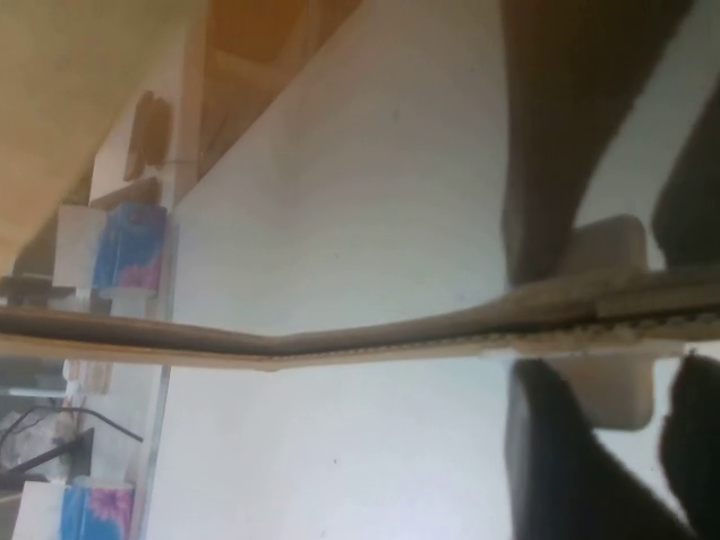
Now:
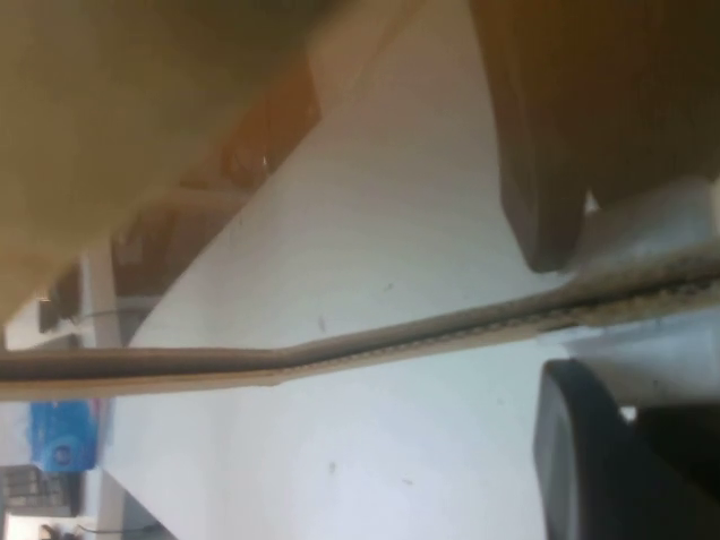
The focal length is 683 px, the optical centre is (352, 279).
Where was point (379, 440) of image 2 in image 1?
out of view
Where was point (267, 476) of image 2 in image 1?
out of view
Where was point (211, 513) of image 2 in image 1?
out of view
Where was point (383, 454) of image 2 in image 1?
out of view
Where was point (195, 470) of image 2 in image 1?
out of view
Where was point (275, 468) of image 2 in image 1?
out of view
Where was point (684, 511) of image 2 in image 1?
on the gripper
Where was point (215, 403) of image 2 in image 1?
out of view
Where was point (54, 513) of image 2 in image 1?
out of view
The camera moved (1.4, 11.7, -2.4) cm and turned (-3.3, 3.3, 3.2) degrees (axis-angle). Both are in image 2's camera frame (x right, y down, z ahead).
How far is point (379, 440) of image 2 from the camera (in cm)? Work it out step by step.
Match in image 1: out of view, so can't triangulate
Estimated depth ≈ 40.4 cm
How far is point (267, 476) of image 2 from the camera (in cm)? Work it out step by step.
Match in image 1: out of view, so can't triangulate
Estimated depth ≈ 50.9 cm
